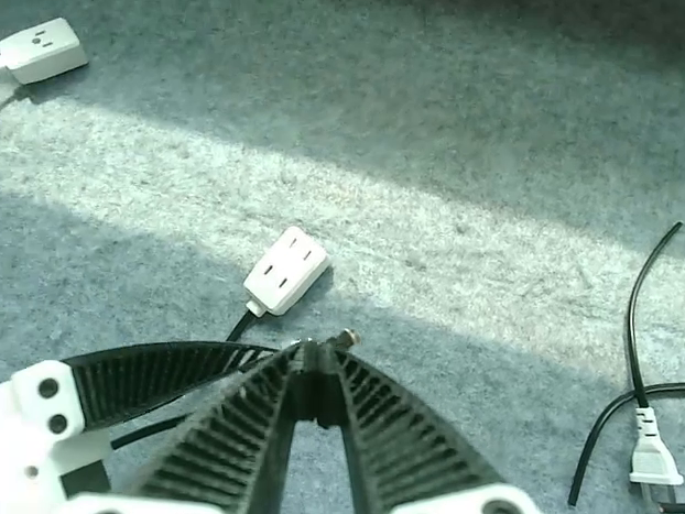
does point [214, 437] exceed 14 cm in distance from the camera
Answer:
No.
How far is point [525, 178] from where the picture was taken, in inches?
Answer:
12.8 in.
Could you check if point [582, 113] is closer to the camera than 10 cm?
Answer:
No.
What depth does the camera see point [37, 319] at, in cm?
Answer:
30.6 cm.
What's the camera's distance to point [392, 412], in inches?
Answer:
4.0 in.
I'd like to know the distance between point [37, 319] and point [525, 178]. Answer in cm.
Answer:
31.8 cm.
